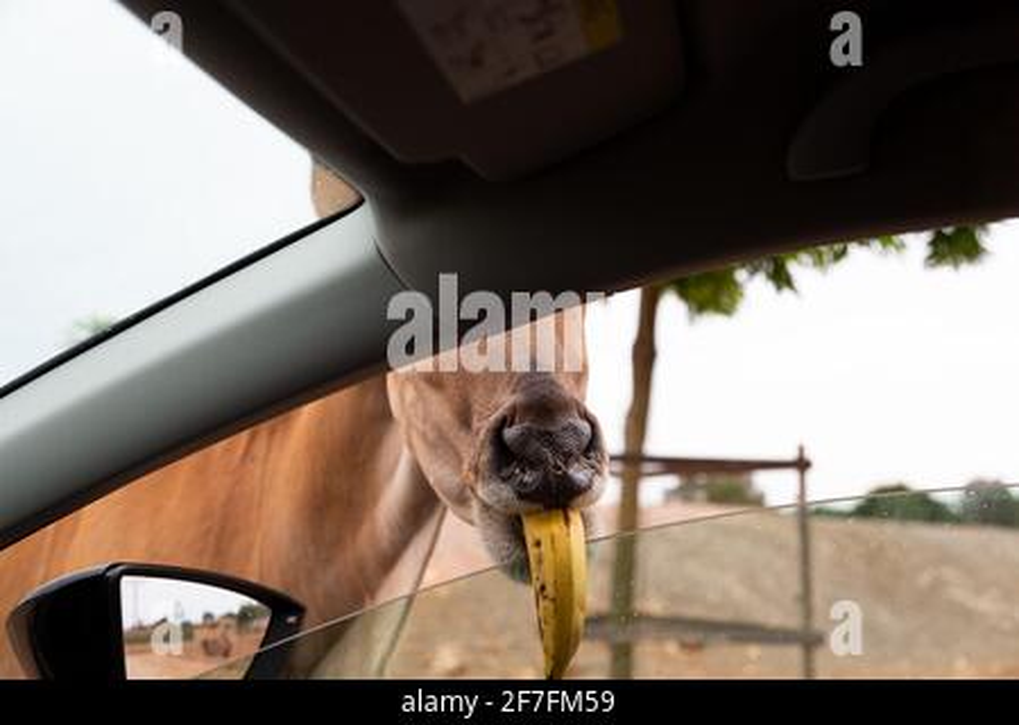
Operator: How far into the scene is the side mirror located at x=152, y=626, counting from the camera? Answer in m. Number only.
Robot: 1.529
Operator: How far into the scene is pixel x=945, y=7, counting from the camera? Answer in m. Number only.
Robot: 1.255
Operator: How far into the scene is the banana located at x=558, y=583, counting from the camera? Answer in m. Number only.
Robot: 1.398
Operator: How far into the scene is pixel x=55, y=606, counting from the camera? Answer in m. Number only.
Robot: 1.389
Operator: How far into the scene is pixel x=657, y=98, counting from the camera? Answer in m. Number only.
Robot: 1.293
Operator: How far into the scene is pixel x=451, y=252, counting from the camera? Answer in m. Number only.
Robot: 1.355
